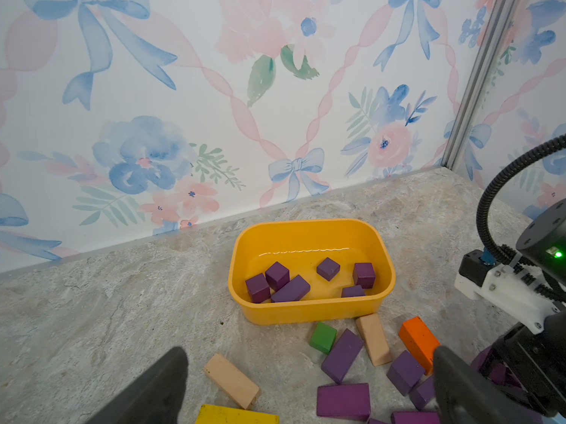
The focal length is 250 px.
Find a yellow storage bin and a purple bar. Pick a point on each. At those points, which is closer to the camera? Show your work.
Yellow storage bin: pixel (297, 243), depth ≈ 47.5 cm
Purple bar: pixel (347, 346), depth ≈ 34.2 cm
Compare the depths: 34.2 < 47.5
Answer: purple bar
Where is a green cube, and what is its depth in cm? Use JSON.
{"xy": [324, 335], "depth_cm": 35.2}
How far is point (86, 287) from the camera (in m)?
0.42
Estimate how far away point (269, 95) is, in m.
0.50
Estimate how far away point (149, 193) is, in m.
0.50
